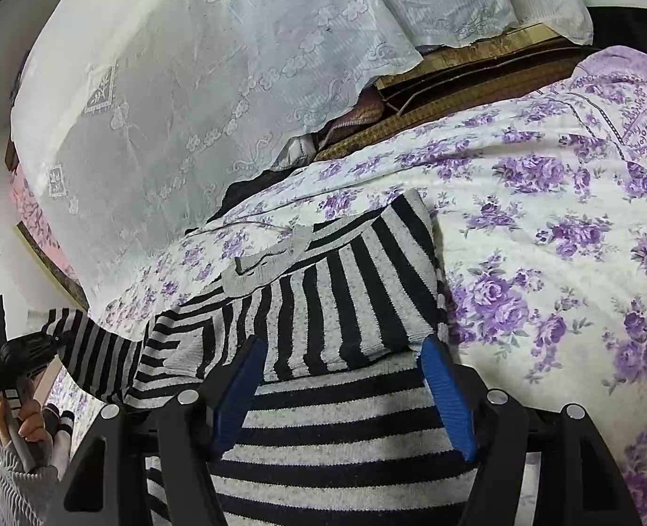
* **lens-to-point (159, 182) distance (centimeters):** 73.1
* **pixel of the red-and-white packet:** Not found
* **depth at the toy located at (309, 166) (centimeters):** Toy not visible
* **pixel of the bedspread:** (577, 237)
